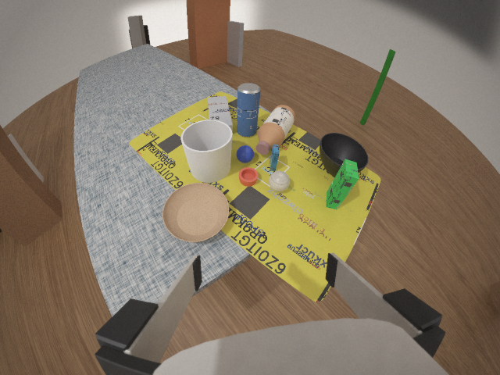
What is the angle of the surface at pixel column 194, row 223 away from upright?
90°
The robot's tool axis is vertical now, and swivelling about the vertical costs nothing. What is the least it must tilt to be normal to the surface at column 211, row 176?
87°
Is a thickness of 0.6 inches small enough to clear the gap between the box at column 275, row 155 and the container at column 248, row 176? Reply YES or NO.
YES
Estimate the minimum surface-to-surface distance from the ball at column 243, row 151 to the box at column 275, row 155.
1.5 inches
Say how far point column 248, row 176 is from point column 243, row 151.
2.1 inches
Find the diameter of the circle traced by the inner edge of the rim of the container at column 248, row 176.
1.2 inches
